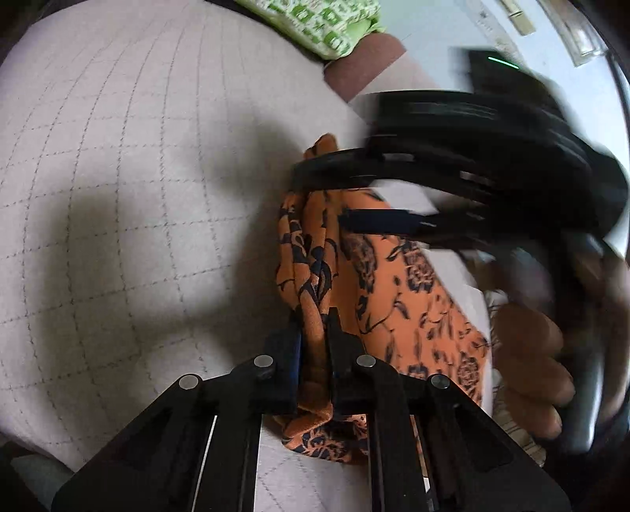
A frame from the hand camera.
- How much extra depth does the brown bolster located at (362, 66) have over the spot at pixel (294, 66)?
- 6.4 centimetres
- The spot at pixel (155, 216) is how far from the brown bolster located at (362, 66)?
- 54.5 centimetres
- From this vantage point, how far off is the pale quilted cushion located at (138, 177)?
- 12.8 centimetres
- Estimate, in the real 3D scene, the distance from the pale quilted cushion located at (138, 177) to the spot at pixel (294, 66).
- 39.1 centimetres
- How far back from the lens is the spot at pixel (132, 189)?
- 12.3 centimetres
